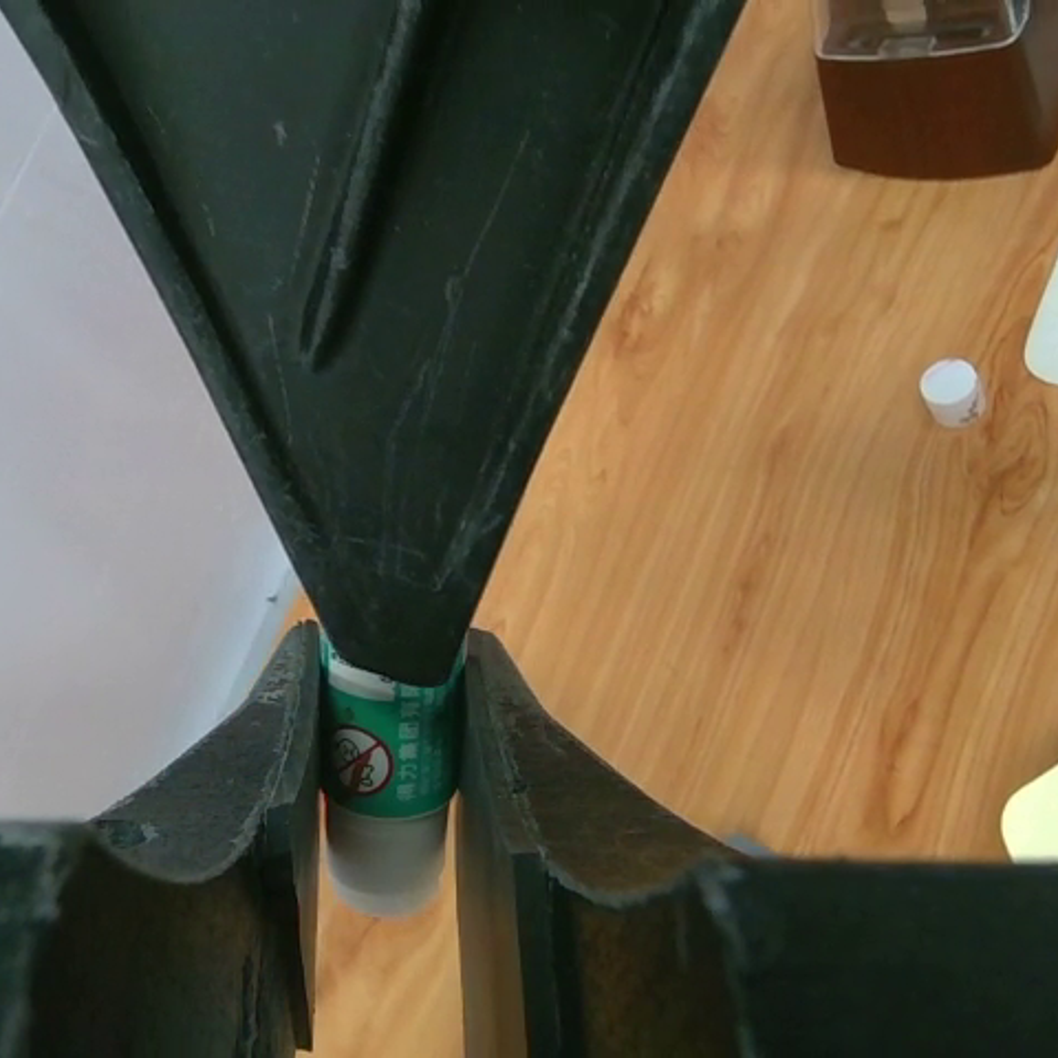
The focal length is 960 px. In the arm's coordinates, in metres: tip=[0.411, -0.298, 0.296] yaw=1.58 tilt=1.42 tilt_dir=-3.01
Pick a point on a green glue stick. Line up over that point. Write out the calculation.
Green glue stick: at (386, 721)
Going straight down, the gripper lands at: (887, 870)
Offset right in the image ≈ 0.018 m (measured in the arm's xy plane; from this camera angle, the point appears left of the landing spot)
Offset up in the image ≈ -0.020 m (measured in the arm's xy plane; from this camera angle, the point appears above the landing spot)
Image right, in the arm's axes = (cos(yaw), sin(yaw)) = (cos(1.58), sin(1.58)) = (-0.009, 1.000)
Image up, in the arm's axes = (-sin(yaw), cos(yaw)) = (-1.000, -0.009)
Move = offset right * image right + offset up * image up = 0.018 * (-0.009, 1.000) + (-0.020) * (-1.000, -0.009) = (0.020, 0.018) m
Target = tip + move = (0.411, -0.298) + (0.020, 0.018) = (0.431, -0.280) m
Distance to move = sqrt(0.020^2 + 0.018^2) = 0.027 m
Lined up before moving (within 0.02 m)? 0.027 >= 0.02, so no
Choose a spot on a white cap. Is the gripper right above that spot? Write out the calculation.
White cap: at (951, 380)
Going straight down, the gripper lands at: (887, 870)
Offset right in the image ≈ 0.068 m
Offset up in the image ≈ 0.171 m
Image right, in the arm's axes = (cos(yaw), sin(yaw)) = (cos(1.58), sin(1.58)) = (-0.009, 1.000)
Image up, in the arm's axes = (-sin(yaw), cos(yaw)) = (-1.000, -0.009)
Move = offset right * image right + offset up * image up = 0.068 * (-0.009, 1.000) + 0.171 * (-1.000, -0.009) = (-0.172, 0.066) m
Target = tip + move = (0.411, -0.298) + (-0.172, 0.066) = (0.239, -0.232) m
Distance to move = sqrt((-0.172)^2 + 0.066^2) = 0.184 m
Lined up (within 0.02 m)? 0.184 >= 0.02, so no
